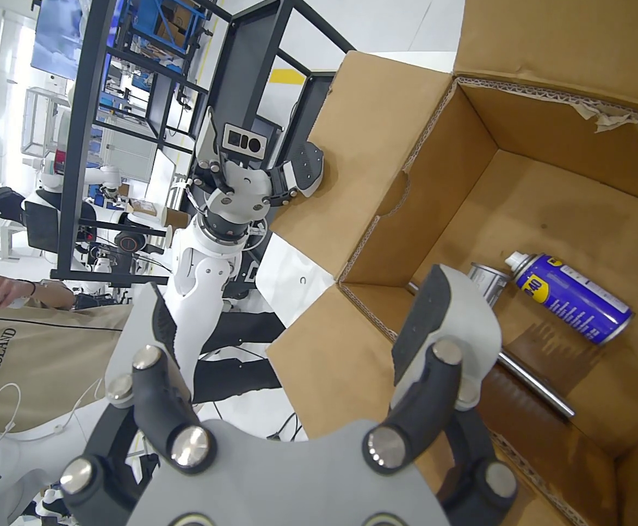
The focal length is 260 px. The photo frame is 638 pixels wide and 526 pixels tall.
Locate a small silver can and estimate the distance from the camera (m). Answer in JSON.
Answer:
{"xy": [486, 280], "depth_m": 0.305}

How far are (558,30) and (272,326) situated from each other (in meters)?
1.151

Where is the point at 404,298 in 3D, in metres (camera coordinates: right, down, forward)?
(0.112, 0.052, 0.359)

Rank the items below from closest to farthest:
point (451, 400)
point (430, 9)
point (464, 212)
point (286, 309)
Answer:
1. point (451, 400)
2. point (464, 212)
3. point (286, 309)
4. point (430, 9)

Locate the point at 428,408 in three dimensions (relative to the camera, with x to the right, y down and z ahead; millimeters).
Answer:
(27, 36, 66)

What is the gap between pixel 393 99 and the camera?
0.826 ft

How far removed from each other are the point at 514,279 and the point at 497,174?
0.139 metres

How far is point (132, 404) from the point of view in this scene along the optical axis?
72 mm

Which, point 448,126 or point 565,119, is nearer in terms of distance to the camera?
point 565,119

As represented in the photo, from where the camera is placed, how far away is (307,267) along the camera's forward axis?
23.79 inches

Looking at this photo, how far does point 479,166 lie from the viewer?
0.333m

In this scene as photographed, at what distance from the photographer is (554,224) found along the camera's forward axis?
0.294 m

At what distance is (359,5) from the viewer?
1.318 m

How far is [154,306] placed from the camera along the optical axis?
0.096m

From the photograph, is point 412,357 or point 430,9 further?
point 430,9

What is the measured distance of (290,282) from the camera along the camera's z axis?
0.641 meters

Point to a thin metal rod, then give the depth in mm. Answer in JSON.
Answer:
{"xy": [532, 383], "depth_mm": 285}

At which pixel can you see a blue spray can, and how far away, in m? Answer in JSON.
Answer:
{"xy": [569, 298], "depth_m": 0.250}

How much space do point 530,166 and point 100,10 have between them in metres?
0.733

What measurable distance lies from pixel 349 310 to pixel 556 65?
0.260 metres
